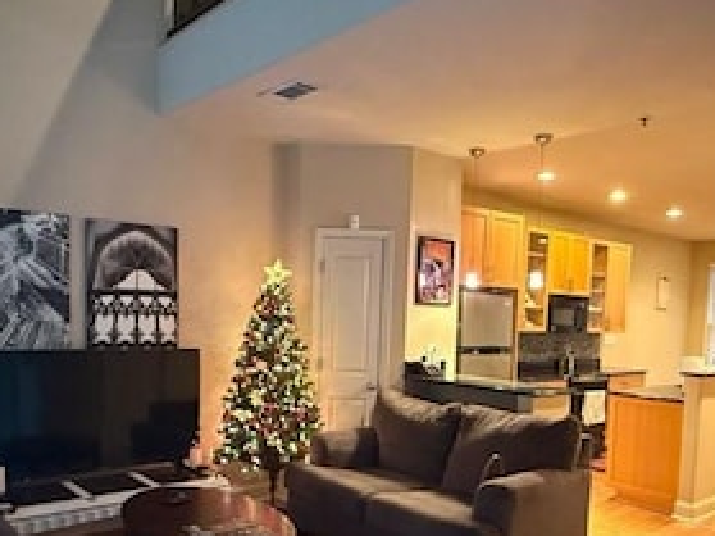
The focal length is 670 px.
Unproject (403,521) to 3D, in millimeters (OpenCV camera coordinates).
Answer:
(236, 1285, 3191)

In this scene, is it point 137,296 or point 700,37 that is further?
point 137,296

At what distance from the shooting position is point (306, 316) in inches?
197

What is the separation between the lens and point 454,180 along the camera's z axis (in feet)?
17.3

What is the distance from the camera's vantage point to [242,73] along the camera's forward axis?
12.3 ft

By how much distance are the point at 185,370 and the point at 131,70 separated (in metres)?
1.92

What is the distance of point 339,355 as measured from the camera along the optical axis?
493 centimetres

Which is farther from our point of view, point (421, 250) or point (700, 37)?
point (421, 250)

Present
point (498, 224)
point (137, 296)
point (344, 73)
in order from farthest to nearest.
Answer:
point (498, 224) > point (137, 296) > point (344, 73)

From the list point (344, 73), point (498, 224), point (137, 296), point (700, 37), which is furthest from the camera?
point (498, 224)

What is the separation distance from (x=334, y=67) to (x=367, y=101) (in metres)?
0.53

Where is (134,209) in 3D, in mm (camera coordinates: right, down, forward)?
(-1427, -341, 4454)

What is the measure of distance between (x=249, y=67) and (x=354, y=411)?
8.10ft

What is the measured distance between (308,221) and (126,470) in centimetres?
212

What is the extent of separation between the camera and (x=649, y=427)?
4.77m

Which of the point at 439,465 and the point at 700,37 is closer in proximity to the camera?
the point at 700,37

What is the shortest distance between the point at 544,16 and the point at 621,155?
2.52m

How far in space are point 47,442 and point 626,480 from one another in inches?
160

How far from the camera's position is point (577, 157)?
5.16m

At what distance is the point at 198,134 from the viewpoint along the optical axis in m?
4.75

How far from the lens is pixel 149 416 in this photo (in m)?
4.09

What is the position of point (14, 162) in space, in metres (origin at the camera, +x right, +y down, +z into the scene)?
(-1.97, -0.57, 4.04)

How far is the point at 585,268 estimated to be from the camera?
7325 millimetres
